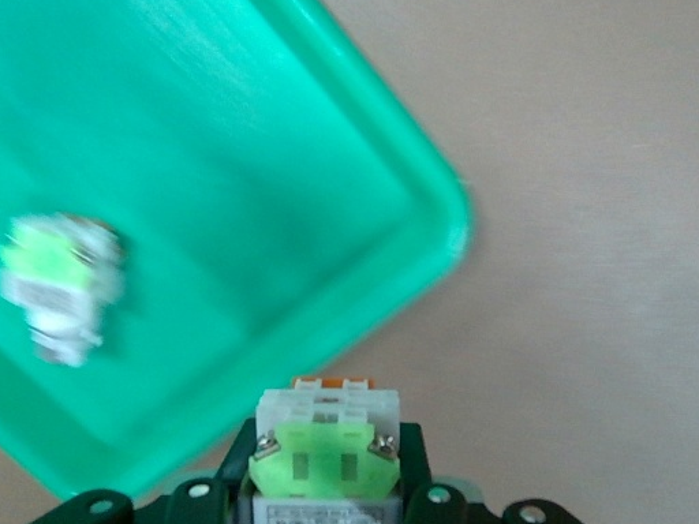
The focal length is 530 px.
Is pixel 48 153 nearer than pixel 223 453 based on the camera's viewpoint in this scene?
Yes

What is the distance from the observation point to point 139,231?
9.62 inches

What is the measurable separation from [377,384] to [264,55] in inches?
6.16

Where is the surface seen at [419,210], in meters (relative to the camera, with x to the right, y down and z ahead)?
(0.029, -0.021, 0.219)

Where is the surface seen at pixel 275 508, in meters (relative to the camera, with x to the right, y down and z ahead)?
(-0.018, 0.059, 0.125)

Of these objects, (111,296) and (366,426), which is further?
(111,296)

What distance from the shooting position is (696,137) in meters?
0.21

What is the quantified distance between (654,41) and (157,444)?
0.28 metres

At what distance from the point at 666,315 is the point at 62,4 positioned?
288mm

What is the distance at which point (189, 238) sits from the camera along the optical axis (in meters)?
0.24

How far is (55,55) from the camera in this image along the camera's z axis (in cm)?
22.4

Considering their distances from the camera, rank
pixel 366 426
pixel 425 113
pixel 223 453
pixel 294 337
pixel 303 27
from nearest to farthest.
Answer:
1. pixel 366 426
2. pixel 303 27
3. pixel 425 113
4. pixel 294 337
5. pixel 223 453

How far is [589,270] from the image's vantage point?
228mm

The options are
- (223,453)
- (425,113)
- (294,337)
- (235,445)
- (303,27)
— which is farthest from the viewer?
(223,453)

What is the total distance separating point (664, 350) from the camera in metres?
0.23

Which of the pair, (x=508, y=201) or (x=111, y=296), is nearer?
(x=508, y=201)

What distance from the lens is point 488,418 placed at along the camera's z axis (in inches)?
10.11

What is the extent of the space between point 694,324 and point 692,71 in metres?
0.11

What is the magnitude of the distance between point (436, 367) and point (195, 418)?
0.386ft

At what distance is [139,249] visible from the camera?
247mm

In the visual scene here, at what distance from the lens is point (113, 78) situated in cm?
22.4

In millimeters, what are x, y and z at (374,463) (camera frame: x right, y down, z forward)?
(6, 47, 122)

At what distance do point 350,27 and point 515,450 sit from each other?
21.1 centimetres
